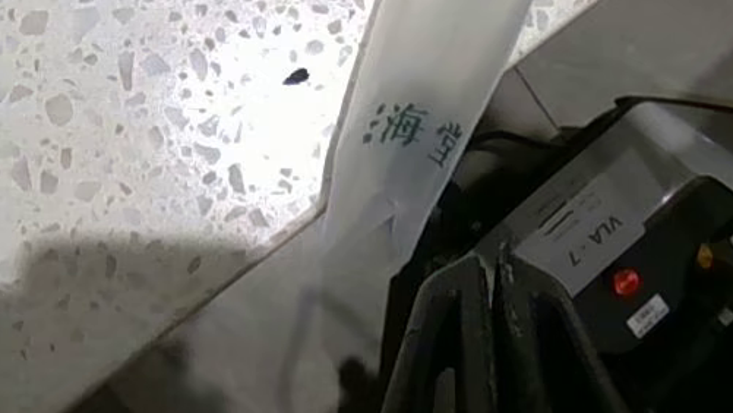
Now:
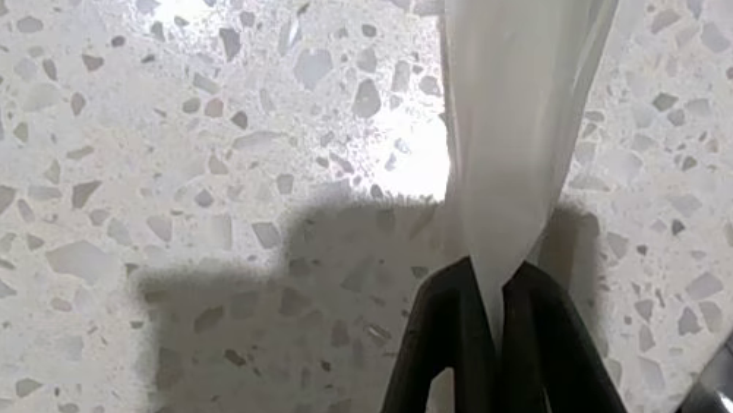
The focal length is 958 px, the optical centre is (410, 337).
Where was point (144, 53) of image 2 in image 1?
out of view
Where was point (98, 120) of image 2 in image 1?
out of view
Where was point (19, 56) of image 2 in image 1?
out of view
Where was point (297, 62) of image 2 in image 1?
out of view
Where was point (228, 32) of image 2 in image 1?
out of view
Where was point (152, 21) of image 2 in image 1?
out of view
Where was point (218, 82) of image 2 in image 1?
out of view
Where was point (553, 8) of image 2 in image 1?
out of view
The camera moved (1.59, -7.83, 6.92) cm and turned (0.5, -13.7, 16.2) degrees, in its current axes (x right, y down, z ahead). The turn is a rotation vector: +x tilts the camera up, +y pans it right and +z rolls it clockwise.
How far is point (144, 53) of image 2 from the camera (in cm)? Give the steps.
Match in image 1: out of view, so can't triangulate
Depth by eye ≈ 13.5 cm
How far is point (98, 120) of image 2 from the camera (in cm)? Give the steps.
Match in image 1: out of view, so can't triangulate
Depth by eye ≈ 13.6 cm
